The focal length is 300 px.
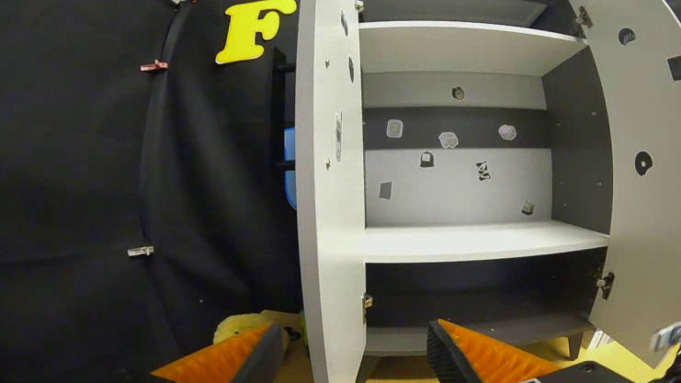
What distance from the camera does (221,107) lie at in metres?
0.87

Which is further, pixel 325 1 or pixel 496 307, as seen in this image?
pixel 496 307

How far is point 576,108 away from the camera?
45.9cm

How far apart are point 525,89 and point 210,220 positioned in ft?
3.36

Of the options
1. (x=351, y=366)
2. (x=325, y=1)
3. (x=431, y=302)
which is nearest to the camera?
(x=325, y=1)

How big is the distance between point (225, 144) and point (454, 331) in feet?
2.92

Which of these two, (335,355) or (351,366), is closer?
(335,355)

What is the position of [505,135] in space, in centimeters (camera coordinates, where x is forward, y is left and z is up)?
(64.6, -41.6, 16.0)

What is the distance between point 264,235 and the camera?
87.0cm

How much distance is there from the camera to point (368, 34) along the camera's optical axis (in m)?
0.48

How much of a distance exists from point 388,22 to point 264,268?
0.82m

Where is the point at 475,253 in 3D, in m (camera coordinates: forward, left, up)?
(0.406, -0.205, -0.109)

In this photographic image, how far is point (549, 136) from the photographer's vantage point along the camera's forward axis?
0.61 m

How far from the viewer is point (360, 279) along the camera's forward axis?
1.254 feet

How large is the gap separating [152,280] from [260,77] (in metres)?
0.85

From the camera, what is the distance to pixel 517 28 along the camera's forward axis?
15.67 inches

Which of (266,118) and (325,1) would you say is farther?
(266,118)

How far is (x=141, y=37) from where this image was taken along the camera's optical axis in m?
0.73

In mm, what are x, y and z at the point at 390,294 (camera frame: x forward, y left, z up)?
(657, -117, -280)

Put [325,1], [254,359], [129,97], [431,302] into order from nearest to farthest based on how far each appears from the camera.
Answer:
[254,359], [325,1], [431,302], [129,97]

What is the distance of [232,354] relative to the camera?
0.11 meters

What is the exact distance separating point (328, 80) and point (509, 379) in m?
0.26

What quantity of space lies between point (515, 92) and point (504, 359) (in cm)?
76.6
